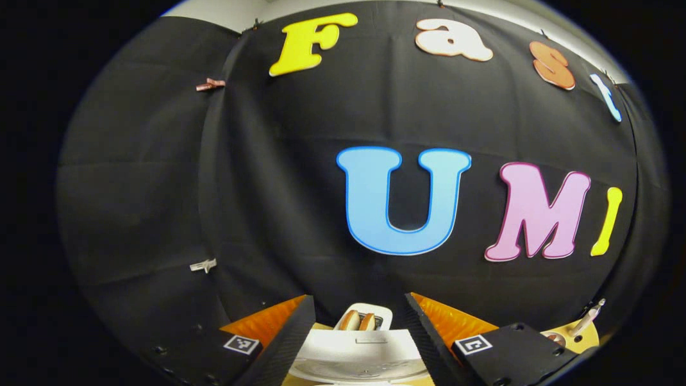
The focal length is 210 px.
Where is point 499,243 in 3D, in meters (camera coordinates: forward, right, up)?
(0.405, 0.408, -0.145)

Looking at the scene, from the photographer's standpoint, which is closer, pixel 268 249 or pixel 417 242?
pixel 417 242

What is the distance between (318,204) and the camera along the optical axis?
1.785ft

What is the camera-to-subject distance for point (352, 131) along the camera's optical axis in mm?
502

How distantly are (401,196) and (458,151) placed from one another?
0.194 metres

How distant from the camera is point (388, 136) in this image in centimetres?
47.9

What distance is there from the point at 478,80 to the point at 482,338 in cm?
61.6

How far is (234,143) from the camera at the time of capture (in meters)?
0.590

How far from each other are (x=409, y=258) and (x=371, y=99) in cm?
47.8

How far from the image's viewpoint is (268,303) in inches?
23.67

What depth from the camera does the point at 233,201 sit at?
0.596 meters

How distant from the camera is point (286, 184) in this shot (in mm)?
561

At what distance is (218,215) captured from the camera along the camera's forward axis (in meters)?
0.598

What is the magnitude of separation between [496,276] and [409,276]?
0.262 metres

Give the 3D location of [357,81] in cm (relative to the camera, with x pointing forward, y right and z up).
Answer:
(48.7, 3.4, 35.1)

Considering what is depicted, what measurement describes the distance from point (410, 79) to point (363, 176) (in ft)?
1.076

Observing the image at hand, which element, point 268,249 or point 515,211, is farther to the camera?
point 268,249

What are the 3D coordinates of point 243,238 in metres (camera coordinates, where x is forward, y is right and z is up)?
(0.594, -0.323, -0.163)

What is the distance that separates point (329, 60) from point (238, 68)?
0.388m

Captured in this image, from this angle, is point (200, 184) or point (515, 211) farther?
point (200, 184)

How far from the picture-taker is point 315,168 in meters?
0.538
